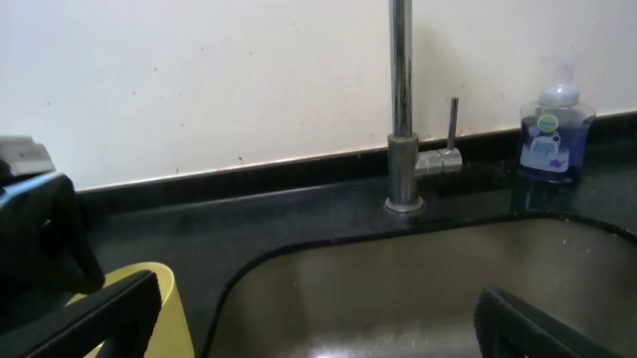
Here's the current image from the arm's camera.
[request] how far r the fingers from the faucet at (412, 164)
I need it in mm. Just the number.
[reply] 332
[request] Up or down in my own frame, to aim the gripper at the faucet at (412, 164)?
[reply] down
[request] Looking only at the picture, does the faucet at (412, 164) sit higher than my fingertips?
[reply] yes
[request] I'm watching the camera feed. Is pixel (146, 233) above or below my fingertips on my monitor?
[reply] above
